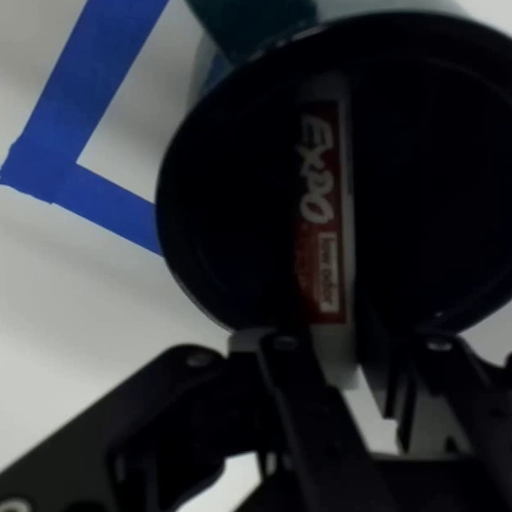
gripper opening for the red-brown label at (320, 234)	0.012 m
shallower of the red-brown label at (320, 234) and the blue tape at (42, 172)	the red-brown label
the red-brown label at (320, 234) maximum length	0.061 m
